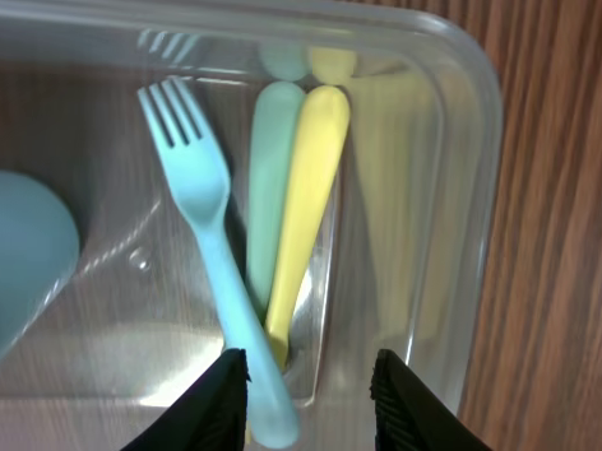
**Question:** Sliding the pale mint plastic fork at (189,150) straight sideways out of the frame, which way is the longer trip, left or right?
**Answer:** right

**Question:** If the frame stays fixed, which way must the picture move to put the container at (29,64) in the centre, left or right?
**Answer:** right

**Question:** Would you need to add to the pale mint plastic fork at (189,150)'s x-coordinate to reach the centre's x?
**Answer:** yes

